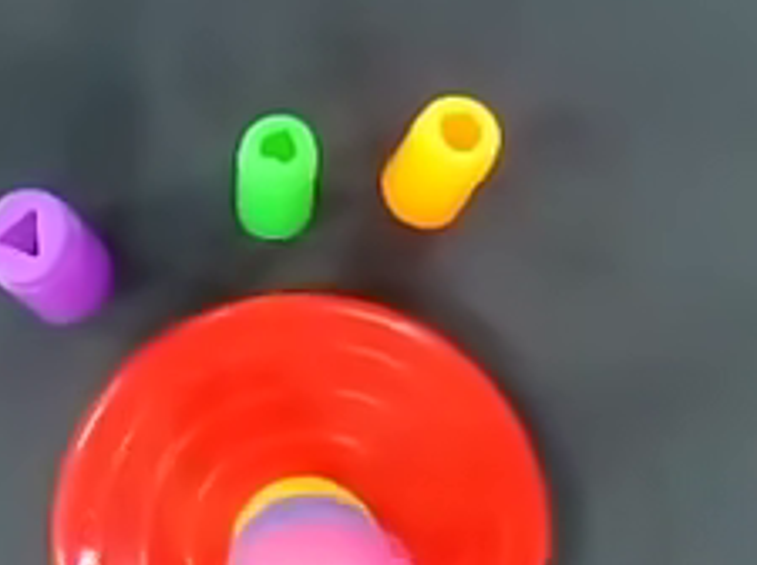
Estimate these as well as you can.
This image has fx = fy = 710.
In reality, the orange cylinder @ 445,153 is 2.8 centimetres wide.
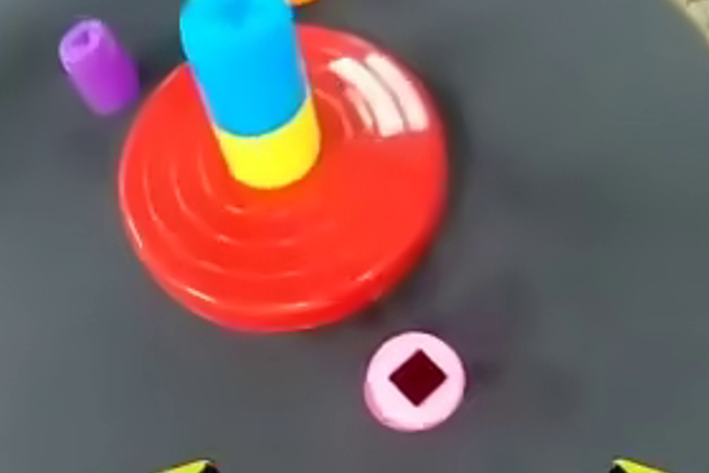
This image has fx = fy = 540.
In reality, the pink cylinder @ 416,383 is 3.6 centimetres wide.
